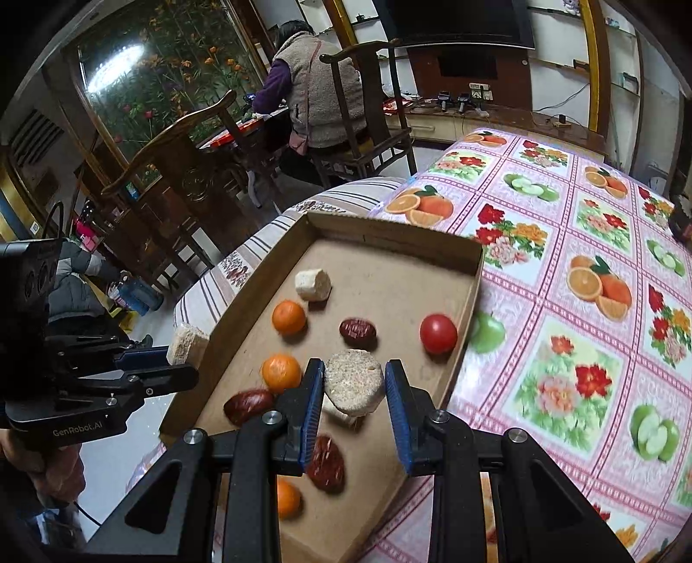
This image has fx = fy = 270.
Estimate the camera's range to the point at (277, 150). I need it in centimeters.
137.1 centimeters.

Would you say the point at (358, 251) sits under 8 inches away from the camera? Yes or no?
No.

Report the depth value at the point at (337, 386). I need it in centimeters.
11.3 centimeters.

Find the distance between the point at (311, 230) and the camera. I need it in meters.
0.313 meters.

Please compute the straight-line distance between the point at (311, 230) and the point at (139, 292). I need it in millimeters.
2227 millimeters.

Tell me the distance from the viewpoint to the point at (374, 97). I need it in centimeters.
93.5 centimeters.

